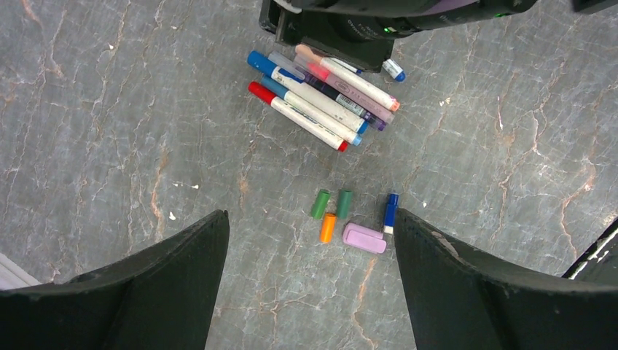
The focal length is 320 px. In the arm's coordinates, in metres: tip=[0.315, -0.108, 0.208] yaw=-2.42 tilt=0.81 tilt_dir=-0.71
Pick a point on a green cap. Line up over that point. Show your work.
Green cap: pixel (318, 208)
Where the gripper would land: (338, 178)
Offset right in the image ~ -0.021 m
Offset up in the image ~ -0.032 m
Image right, in the arm's axes = (cos(yaw), sin(yaw)) = (cos(-2.42), sin(-2.42)) = (-0.751, -0.661)
Image up, in the arm's axes = (-sin(yaw), cos(yaw)) = (0.661, -0.751)
Move = offset right * image right + offset up * image up = -0.021 * (-0.751, -0.661) + (-0.032) * (0.661, -0.751) = (-0.005, 0.038) m
Target = tip + move = (0.315, -0.108) + (-0.005, 0.038) = (0.310, -0.070) m
Length of the move = sqrt((-0.005)**2 + 0.038**2) = 0.038 m
Lined up before the move (within 0.02 m)? 0.038 >= 0.02, so no
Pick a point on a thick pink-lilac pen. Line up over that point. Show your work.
Thick pink-lilac pen: pixel (314, 68)
Where the gripper would land: (338, 178)
Offset right in the image ~ -0.023 m
Offset up in the image ~ 0.113 m
Image right, in the arm's axes = (cos(yaw), sin(yaw)) = (cos(-2.42), sin(-2.42)) = (-0.751, -0.661)
Image up, in the arm's axes = (-sin(yaw), cos(yaw)) = (0.661, -0.751)
Move = offset right * image right + offset up * image up = -0.023 * (-0.751, -0.661) + 0.113 * (0.661, -0.751) = (0.092, -0.070) m
Target = tip + move = (0.315, -0.108) + (0.092, -0.070) = (0.407, -0.178) m
Length of the move = sqrt(0.092**2 + (-0.070)**2) = 0.116 m
Lined up before the move (within 0.02 m)? 0.116 >= 0.02, so no
